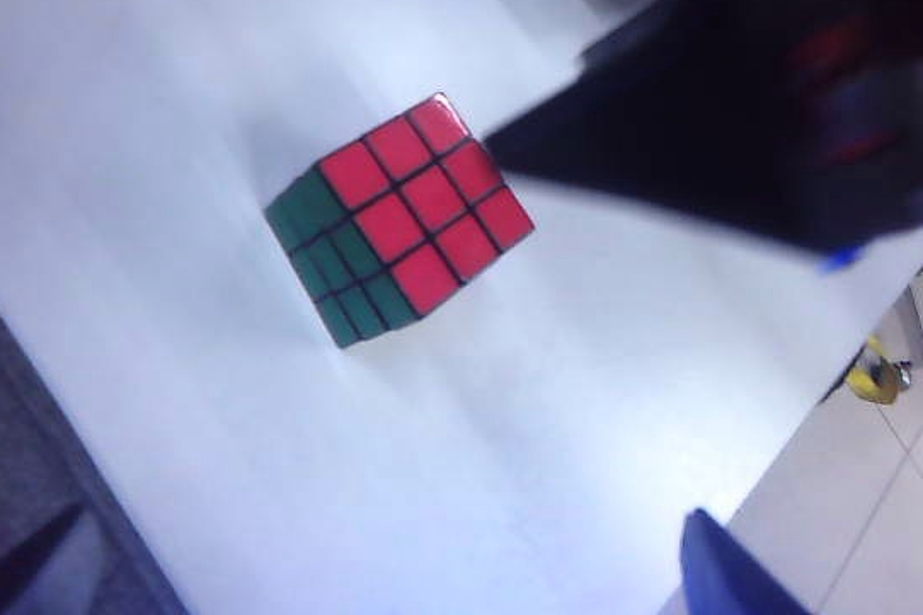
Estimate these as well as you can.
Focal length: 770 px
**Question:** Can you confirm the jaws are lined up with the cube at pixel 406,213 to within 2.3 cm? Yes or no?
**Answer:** no

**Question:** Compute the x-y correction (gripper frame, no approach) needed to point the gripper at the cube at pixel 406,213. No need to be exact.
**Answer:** Move 1 cm to the left and 4 cm down.

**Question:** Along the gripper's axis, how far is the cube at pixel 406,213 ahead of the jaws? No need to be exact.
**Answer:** The cube at pixel 406,213: 14 cm.

